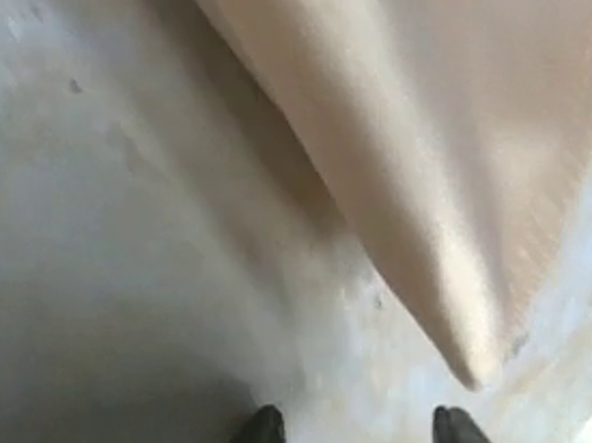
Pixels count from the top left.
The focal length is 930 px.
measured depth of pixel (401, 29) - 4.8 in.
estimated depth of pixel (7, 418) - 4.5 in.
lens-to-pixel (128, 127) distance - 4.5 in.
